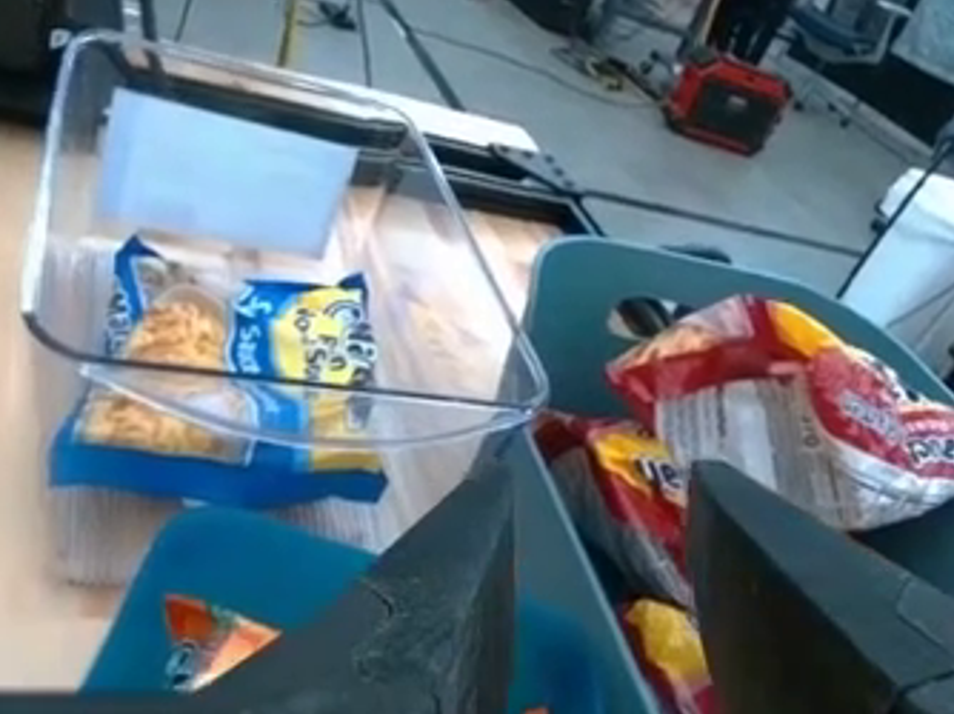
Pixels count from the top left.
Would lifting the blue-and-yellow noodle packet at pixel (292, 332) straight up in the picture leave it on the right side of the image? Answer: no
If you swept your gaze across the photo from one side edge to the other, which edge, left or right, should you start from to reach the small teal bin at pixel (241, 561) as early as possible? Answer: left
